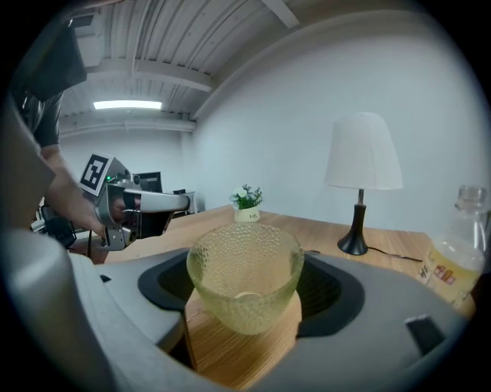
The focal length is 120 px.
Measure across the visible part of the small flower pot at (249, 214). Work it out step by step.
Actual size ~ 11.2 cm
Opposite edges: (235, 213), (258, 213)
Size in the image = 258 - 235 = 23 px
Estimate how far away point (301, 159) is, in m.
0.974
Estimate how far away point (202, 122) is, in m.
2.145
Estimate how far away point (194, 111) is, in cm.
222.9
